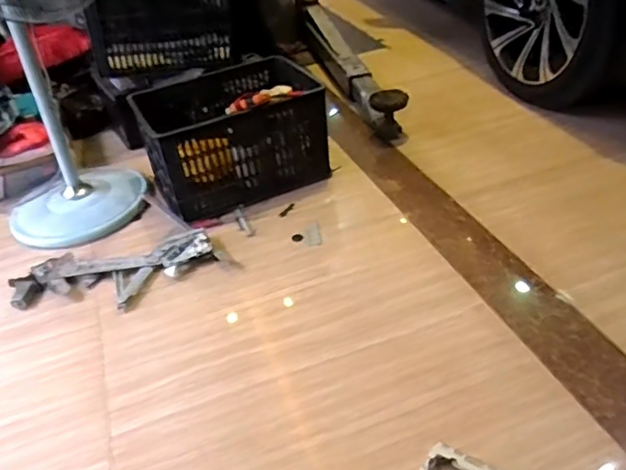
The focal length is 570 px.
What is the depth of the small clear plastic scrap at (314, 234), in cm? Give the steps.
Edges: (314, 221), (314, 246)
True size ≈ 6.3 cm
Apparent size = 246 - 221 = 25 px
Depth = focal length × true size / apparent size = 570 × 6.3 / 25 = 143.6 cm
